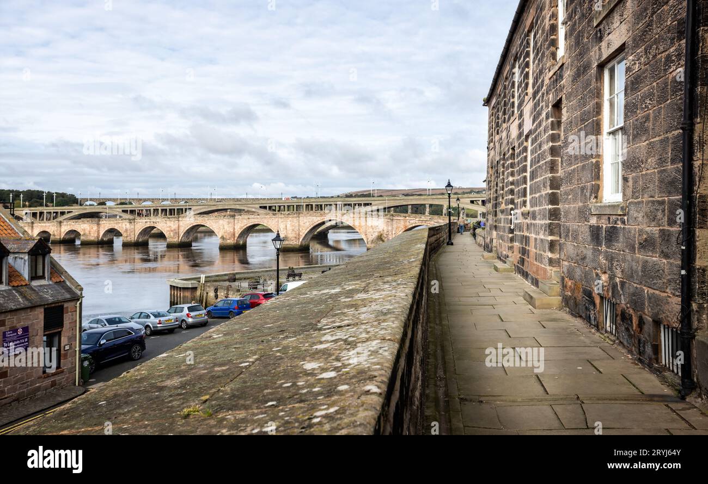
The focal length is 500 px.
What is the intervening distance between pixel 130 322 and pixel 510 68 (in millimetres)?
18596

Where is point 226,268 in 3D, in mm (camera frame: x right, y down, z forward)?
(-12771, 2707, 50688)

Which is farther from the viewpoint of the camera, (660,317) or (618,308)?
(618,308)

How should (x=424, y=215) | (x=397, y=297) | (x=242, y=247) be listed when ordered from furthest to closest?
(x=242, y=247) → (x=424, y=215) → (x=397, y=297)

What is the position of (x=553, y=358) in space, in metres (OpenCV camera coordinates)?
(2.01, 1.17, 5.09)

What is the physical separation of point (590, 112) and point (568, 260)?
6.77 feet

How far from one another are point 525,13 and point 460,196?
217ft

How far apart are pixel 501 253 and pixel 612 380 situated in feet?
35.8

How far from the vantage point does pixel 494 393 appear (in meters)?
4.14

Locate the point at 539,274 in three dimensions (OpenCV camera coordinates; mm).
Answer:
(3359, 595, 9117)

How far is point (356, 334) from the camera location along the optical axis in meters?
2.37

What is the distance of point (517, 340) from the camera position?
5.81 m

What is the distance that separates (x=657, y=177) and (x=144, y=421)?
4433 millimetres

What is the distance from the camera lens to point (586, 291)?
632cm

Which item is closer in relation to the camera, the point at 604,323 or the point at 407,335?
the point at 407,335

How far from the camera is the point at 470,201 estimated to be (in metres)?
75.1

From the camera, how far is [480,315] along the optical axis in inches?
288

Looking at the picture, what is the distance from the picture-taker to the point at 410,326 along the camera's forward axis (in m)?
3.01

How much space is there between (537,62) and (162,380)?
960 centimetres

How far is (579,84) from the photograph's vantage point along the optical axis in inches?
261

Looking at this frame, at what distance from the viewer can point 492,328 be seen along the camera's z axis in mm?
6492

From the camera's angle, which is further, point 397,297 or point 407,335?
point 397,297

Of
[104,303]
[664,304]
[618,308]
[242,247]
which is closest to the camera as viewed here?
[664,304]
